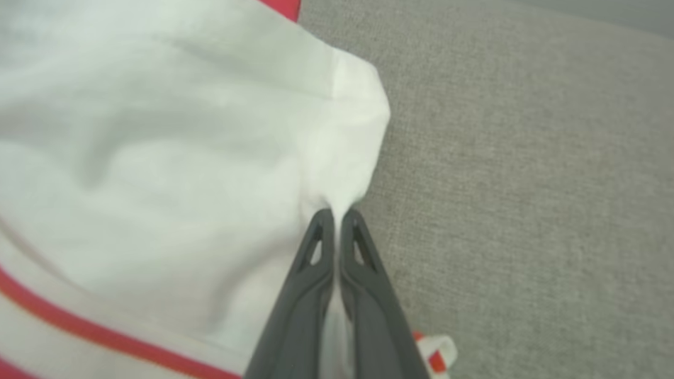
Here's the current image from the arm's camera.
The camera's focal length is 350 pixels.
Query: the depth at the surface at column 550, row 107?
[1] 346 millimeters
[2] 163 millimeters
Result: [2] 163 millimeters
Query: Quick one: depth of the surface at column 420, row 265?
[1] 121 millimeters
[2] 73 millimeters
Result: [1] 121 millimeters
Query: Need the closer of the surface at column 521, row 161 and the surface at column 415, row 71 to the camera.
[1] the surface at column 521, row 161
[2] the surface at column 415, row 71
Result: [1] the surface at column 521, row 161
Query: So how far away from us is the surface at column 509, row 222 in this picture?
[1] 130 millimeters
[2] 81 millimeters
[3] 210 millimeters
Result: [1] 130 millimeters
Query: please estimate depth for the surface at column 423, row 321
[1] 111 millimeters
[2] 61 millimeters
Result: [1] 111 millimeters
